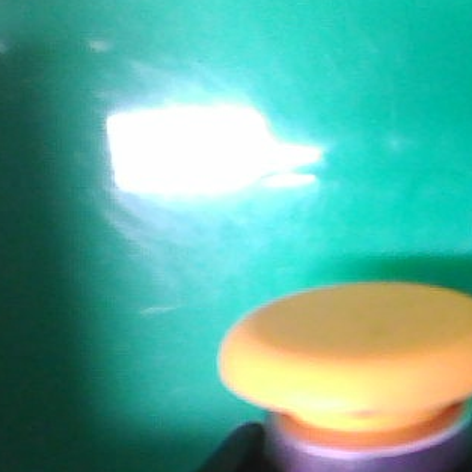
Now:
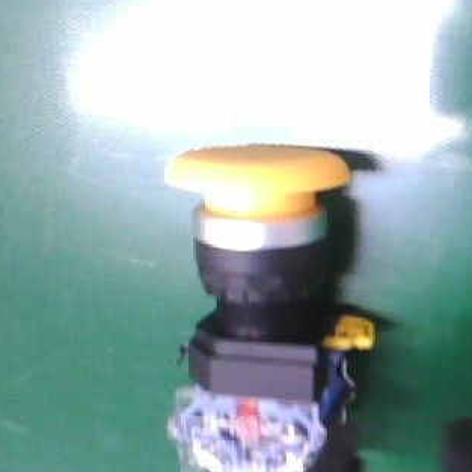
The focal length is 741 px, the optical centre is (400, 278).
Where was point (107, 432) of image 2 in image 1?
out of view
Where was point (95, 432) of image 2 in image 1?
out of view
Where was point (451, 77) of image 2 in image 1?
out of view
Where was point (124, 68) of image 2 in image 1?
out of view
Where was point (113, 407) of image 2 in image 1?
out of view
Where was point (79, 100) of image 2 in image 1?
out of view
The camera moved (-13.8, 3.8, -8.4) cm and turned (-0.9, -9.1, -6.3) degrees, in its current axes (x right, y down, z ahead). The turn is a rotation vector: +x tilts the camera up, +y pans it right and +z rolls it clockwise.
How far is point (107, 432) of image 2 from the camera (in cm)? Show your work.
Match in image 1: out of view, so can't triangulate
Depth: about 20.3 cm
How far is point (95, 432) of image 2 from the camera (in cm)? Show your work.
Match in image 1: out of view, so can't triangulate
Depth: about 20.4 cm
